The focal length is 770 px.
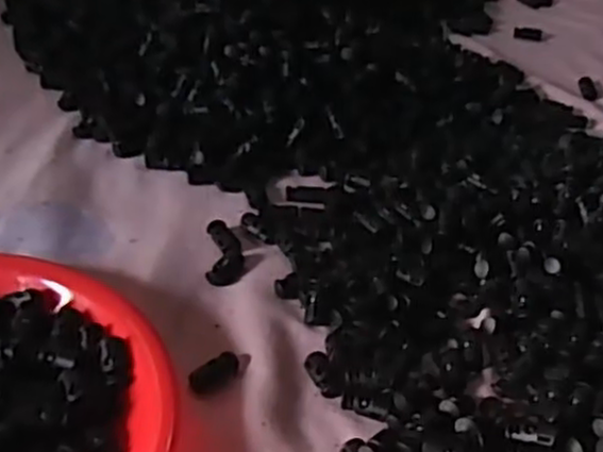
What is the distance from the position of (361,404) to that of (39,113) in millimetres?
366

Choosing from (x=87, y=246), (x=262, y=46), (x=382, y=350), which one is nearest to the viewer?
(x=382, y=350)

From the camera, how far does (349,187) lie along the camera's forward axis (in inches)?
21.65

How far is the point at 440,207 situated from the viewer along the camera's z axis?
49.5 centimetres

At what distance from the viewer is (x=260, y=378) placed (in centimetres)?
41.6

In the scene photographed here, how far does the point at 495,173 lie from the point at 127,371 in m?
0.284

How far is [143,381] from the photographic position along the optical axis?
39.8 centimetres

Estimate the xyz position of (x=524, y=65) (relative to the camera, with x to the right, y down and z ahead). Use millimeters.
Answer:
(206, -146, 704)

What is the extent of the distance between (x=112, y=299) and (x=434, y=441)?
199 millimetres

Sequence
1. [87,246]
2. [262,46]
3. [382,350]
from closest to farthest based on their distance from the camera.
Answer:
[382,350] → [87,246] → [262,46]

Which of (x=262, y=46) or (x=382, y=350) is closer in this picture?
(x=382, y=350)

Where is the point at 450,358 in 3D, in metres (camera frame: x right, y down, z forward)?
(0.085, 0.076, 0.427)

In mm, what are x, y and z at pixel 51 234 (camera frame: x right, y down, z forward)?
(-156, 8, 513)

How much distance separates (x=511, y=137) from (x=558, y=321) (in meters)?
0.195

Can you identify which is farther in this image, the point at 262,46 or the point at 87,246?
the point at 262,46

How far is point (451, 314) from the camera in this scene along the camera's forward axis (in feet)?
1.499

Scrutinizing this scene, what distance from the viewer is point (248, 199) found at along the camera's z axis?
21.43 inches

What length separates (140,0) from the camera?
65.5 centimetres

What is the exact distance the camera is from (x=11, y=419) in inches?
14.66

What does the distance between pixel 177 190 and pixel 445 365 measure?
0.774 ft

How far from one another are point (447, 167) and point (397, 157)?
4.2 centimetres

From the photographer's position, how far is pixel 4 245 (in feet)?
1.650
